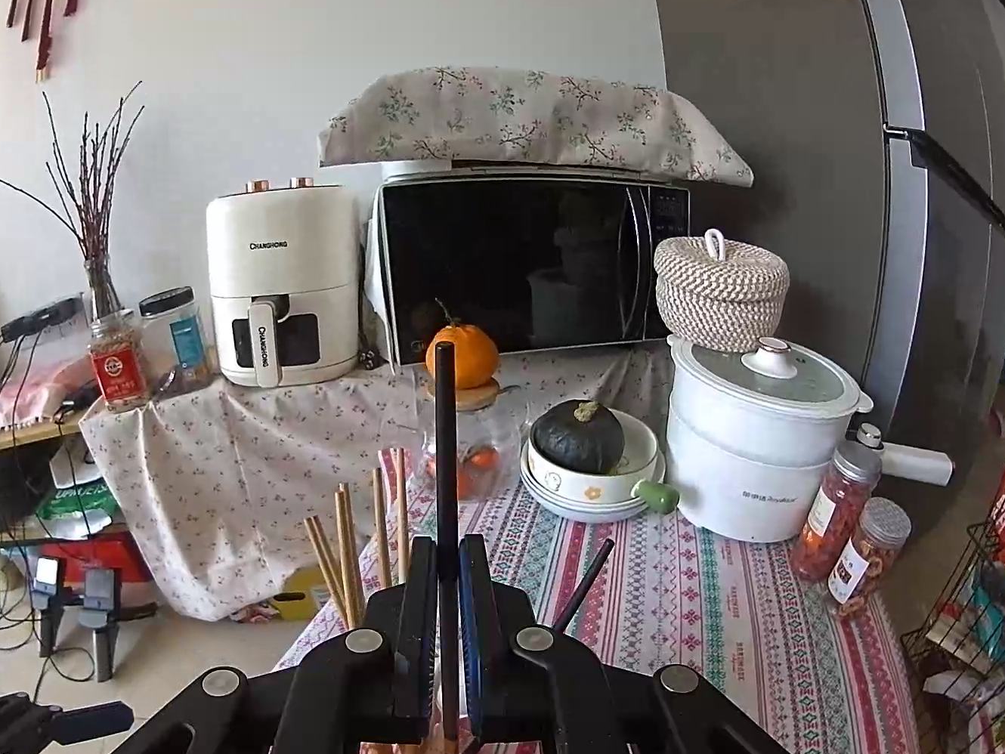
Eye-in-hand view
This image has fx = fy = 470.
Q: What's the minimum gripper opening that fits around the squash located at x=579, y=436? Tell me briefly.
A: The real-world width of the squash located at x=579, y=436 is close to 10.2 centimeters.
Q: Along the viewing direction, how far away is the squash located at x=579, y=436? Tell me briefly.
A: The camera is separated from the squash located at x=579, y=436 by 47.6 centimeters.
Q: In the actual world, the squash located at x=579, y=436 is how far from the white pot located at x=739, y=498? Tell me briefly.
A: Straight-line distance, the squash located at x=579, y=436 to the white pot located at x=739, y=498: 18.4 centimeters.
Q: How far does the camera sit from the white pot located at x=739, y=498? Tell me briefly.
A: The z-distance from the camera to the white pot located at x=739, y=498 is 40.4 centimeters.
